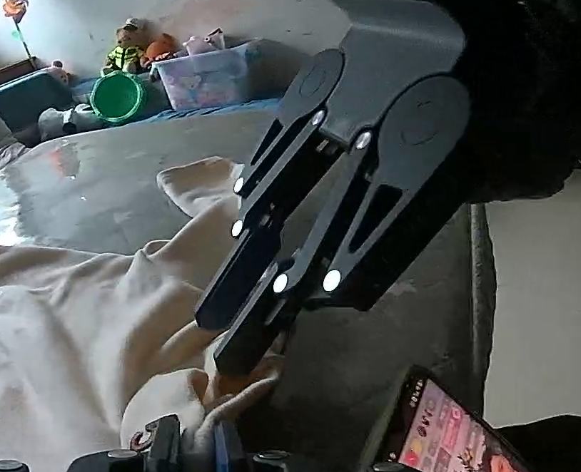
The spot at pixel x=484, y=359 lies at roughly 25 centimetres from the camera.
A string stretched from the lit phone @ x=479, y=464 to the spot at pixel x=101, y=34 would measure 285 centimetres.
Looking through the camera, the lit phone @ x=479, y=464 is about 18 centimetres away.
